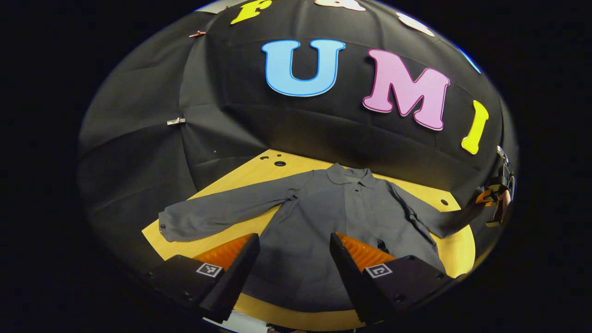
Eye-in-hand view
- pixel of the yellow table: (231, 183)
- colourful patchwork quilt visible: False.
